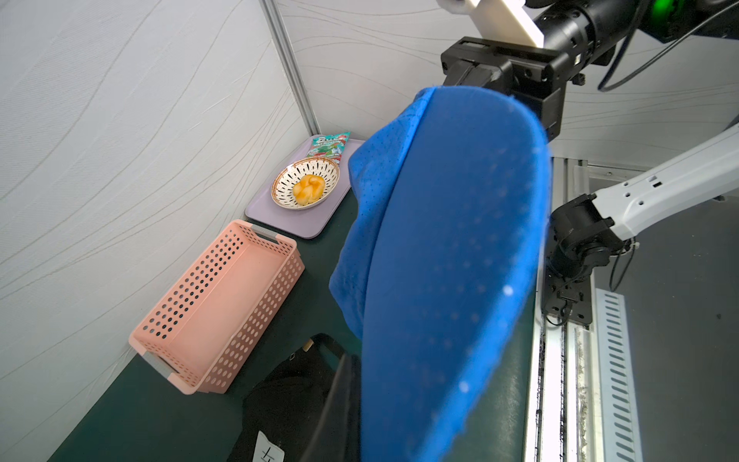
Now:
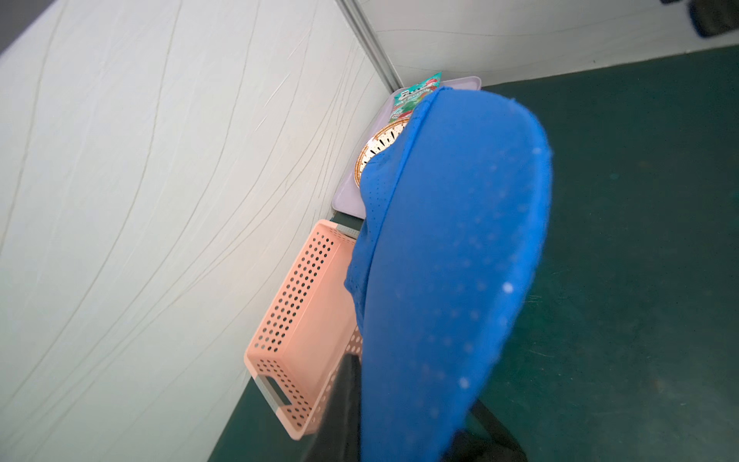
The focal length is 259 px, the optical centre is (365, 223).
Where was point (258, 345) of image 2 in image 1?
[146, 328]
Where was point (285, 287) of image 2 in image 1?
[188, 274]
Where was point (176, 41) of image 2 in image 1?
[135, 38]
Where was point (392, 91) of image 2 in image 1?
[311, 134]
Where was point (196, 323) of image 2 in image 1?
[75, 300]
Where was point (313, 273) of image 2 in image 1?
[218, 266]
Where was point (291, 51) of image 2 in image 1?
[235, 79]
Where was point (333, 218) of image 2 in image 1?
[247, 221]
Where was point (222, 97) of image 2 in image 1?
[165, 94]
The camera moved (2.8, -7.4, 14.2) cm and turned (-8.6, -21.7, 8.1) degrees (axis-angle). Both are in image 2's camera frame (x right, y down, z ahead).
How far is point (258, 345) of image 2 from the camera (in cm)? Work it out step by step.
Same point in image 1: (146, 328)
Lens distortion: small
Without the rotation = (146, 328) rotated by (8.6, 21.7, -8.1) degrees = (294, 287)
Parallax in y = 287 - 345 = -58 px
Pixels from centre = 287 - 223 = 64 px
Depth = (focal length · move down - pixels from centre · move ahead) / parallax = (259 · (-7.4) - 64 · 14.2) / (-58) = (-1916.6 - 908.8) / (-58) = -2825.4 / (-58) = 48.7 cm
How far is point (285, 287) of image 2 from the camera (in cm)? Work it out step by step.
Same point in image 1: (188, 274)
Lens distortion: small
Without the rotation = (188, 274) rotated by (8.6, 21.7, -8.1) degrees = (313, 244)
Parallax in y = 244 - 287 = -43 px
Pixels from centre = 244 - 223 = 21 px
Depth = (focal length · move down - pixels from centre · move ahead) / parallax = (259 · (-7.4) - 21 · 14.2) / (-43) = (-1916.6 - 298.2) / (-43) = -2214.8 / (-43) = 51.5 cm
